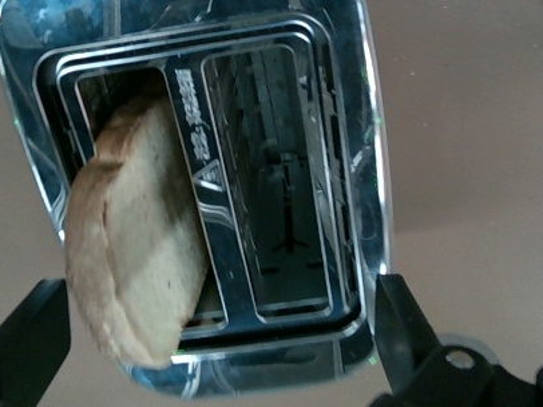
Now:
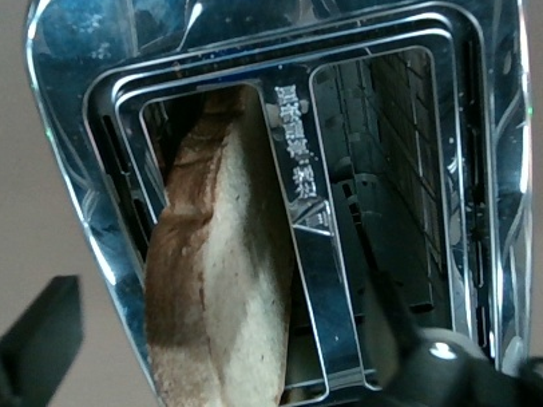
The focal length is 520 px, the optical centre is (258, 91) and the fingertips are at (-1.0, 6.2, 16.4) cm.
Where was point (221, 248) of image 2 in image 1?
[131, 190]
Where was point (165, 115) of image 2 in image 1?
[105, 90]
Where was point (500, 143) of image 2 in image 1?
[351, 125]
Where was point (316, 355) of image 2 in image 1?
[216, 288]
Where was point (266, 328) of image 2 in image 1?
[178, 264]
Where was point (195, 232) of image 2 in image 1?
[109, 174]
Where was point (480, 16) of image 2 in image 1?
[327, 25]
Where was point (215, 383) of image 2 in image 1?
[112, 286]
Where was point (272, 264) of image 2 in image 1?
[192, 217]
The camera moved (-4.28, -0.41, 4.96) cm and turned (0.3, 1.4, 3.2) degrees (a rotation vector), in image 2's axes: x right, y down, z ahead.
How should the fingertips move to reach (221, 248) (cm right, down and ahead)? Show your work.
In image 1: (131, 190)
Lens distortion: small
Corrected for the turn = (131, 190) rotated by (-0.3, -1.4, -3.2) degrees = (123, 201)
Disparity in x = 123 - 221 = -98 px
Pixels from centre = 123 - 258 = -135 px
Depth = (focal length * move right - pixels from centre * move ahead) / disparity = (520 * (-4.28) - (-135) * 4.96) / (-98) = (-2225.6 - (-669.6)) / (-98) = -1556 / (-98) = 15.9 cm
Right of the camera = (x - centre x) * depth / focal length = (221 - 258) * 15.9 / 520 = -1.1 cm
Down from the camera = (y - centre y) * depth / focal length = (248 - 91) * 15.9 / 520 = 4.8 cm
From the fingertips = (right, down, depth) - fingertips = (-1.1, 4.8, 15.9) - (-1.0, 6.2, 16.4) = (-0.1, -1.4, -0.5) cm
Between the fingers? maybe
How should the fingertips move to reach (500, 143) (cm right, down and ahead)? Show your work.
In image 1: (351, 125)
Lens distortion: small
Corrected for the turn = (351, 125) rotated by (-0.3, -1.4, -3.2) degrees = (340, 123)
Disparity in x = 340 - 500 = -160 px
Pixels from centre = 340 - 258 = 82 px
Depth = (focal length * move right - pixels from centre * move ahead) / disparity = (520 * (-4.28) - 82 * 4.96) / (-160) = (-2225.6 - 406.72) / (-160) = -2632.32 / (-160) = 16.5 cm
Right of the camera = (x - centre x) * depth / focal length = (500 - 258) * 16.5 / 520 = 7.7 cm
Down from the camera = (y - centre y) * depth / focal length = (143 - 91) * 16.5 / 520 = 1.6 cm
From the fingertips = (right, down, depth) - fingertips = (7.7, 1.6, 16.5) - (-1.0, 6.2, 16.4) = (8.7, -4.6, 0.1) cm
Between the fingers? no
